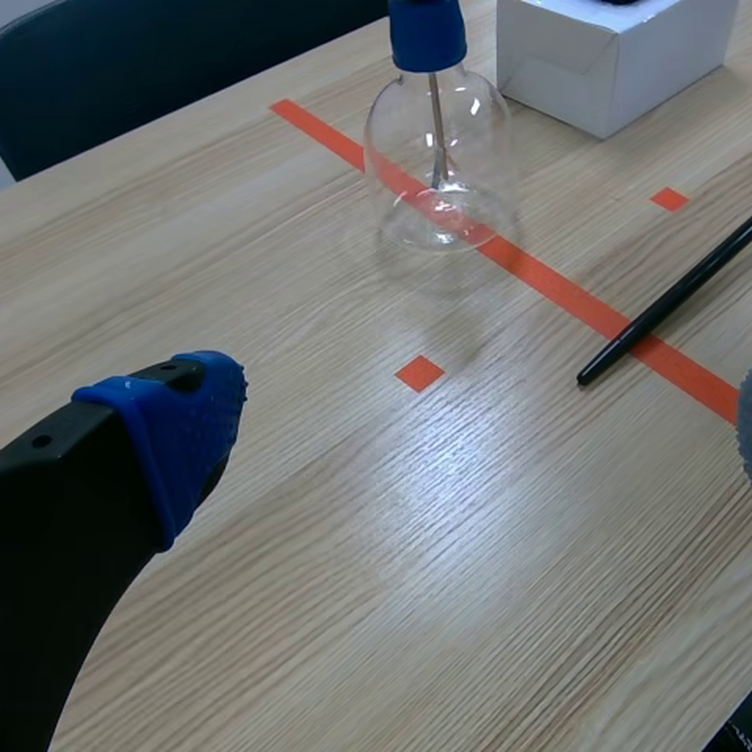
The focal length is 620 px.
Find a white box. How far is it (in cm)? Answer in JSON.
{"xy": [591, 63], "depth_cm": 42.3}
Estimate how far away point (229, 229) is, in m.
0.428
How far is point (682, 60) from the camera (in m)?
0.462
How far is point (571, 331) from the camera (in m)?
0.345
